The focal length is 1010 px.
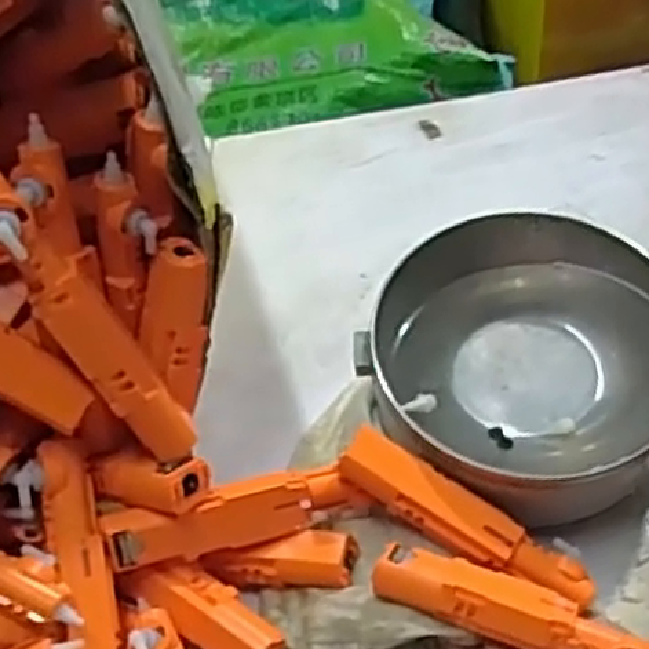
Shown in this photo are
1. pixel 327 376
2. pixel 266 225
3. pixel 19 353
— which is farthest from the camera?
pixel 266 225

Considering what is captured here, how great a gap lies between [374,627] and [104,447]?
0.422 feet

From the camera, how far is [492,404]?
46.1 centimetres

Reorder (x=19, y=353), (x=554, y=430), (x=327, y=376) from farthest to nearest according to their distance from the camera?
(x=327, y=376) > (x=554, y=430) > (x=19, y=353)

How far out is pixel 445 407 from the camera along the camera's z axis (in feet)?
1.50

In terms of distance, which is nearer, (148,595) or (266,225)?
(148,595)

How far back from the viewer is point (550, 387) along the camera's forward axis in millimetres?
463

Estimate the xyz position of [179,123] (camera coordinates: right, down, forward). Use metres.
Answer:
(-0.048, -0.068, 0.368)

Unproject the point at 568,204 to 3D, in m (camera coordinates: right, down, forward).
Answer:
(0.149, -0.074, 0.614)

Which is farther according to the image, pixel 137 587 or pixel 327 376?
pixel 327 376

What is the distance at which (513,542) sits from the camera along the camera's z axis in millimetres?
406

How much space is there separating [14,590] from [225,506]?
8.2 centimetres

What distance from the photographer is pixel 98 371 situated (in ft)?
1.25

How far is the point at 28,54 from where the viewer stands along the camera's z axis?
416mm

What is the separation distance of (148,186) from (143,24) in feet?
0.24

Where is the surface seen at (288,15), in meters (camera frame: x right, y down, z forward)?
(-0.022, -0.222, 0.776)

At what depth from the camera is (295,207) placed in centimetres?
63.0

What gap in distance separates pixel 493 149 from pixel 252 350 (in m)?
0.22

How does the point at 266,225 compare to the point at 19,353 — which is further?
the point at 266,225

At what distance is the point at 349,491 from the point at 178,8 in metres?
0.48

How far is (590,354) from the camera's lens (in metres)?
0.47

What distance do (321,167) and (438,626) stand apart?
342 mm

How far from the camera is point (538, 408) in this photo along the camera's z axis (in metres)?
0.46
